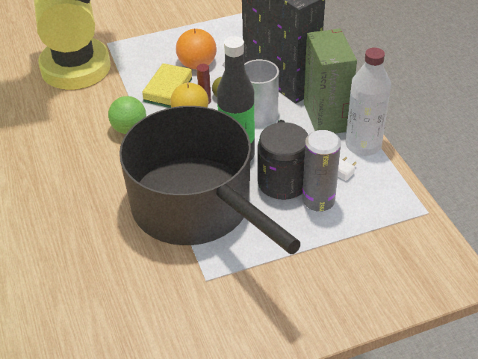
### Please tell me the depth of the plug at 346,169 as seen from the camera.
~1.26 metres.

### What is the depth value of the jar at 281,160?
~1.17 metres.

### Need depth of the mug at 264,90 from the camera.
~1.31 metres.

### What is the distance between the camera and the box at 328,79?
~1.26 metres.

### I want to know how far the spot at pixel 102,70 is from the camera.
~1.47 metres.

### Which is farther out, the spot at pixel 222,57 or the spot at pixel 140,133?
The spot at pixel 222,57.

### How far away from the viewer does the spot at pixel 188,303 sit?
~1.10 metres.

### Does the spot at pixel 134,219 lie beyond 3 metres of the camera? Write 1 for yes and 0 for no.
0

